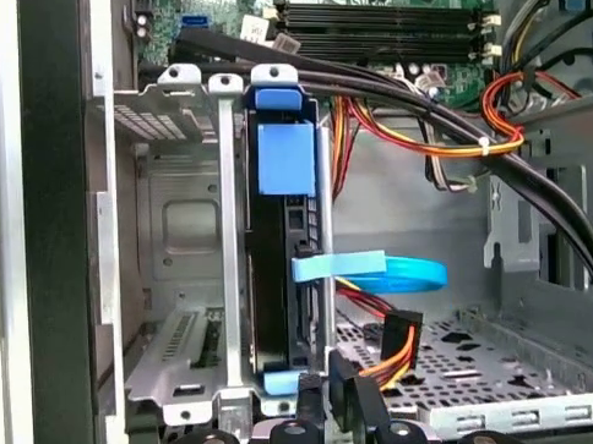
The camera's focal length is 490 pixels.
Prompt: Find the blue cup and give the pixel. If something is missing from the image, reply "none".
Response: none

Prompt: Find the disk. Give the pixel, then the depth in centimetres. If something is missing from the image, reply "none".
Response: column 283, row 261, 18.6 cm

